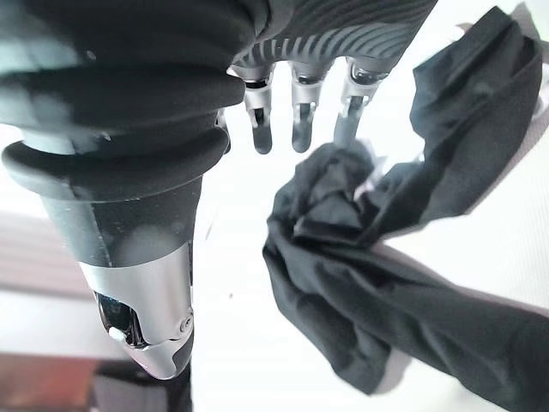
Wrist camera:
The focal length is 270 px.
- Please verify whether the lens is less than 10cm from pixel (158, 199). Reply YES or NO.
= YES.
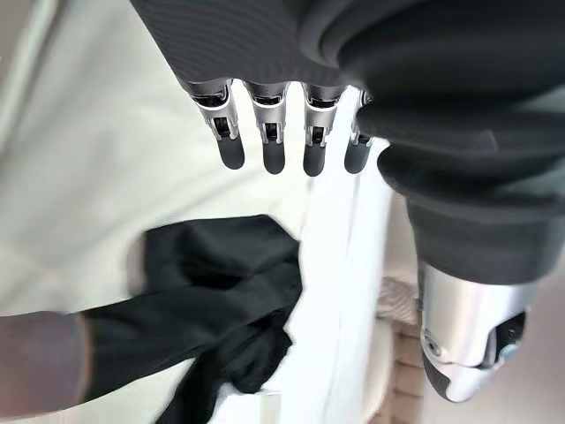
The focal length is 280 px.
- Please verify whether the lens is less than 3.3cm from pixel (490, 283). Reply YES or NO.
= NO.
